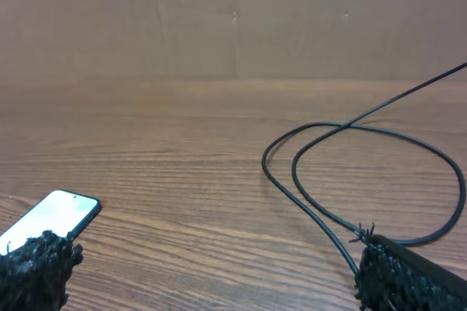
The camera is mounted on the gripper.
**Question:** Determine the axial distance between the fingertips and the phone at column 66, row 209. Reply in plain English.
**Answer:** The remaining forward travel before the fingers are even with the phone at column 66, row 209 is 8 in.

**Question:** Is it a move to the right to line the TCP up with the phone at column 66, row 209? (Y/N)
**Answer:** N

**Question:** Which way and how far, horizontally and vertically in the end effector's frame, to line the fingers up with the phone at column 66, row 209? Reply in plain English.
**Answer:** The in-plane displacement from the gripper axis to the phone at column 66, row 209 amounts to 7 in to the left and 5 in down.

